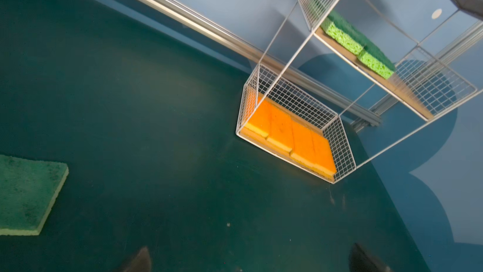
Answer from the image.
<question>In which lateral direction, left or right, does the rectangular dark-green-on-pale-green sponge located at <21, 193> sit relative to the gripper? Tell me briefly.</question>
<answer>Left for the rectangular dark-green-on-pale-green sponge located at <21, 193>.</answer>
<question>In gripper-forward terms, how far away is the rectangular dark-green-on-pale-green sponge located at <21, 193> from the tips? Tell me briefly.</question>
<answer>The rectangular dark-green-on-pale-green sponge located at <21, 193>: 8.8 cm.</answer>
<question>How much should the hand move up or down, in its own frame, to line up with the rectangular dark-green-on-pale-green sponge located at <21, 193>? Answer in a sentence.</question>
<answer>It's 5.5 cm down in the gripper's frame.</answer>
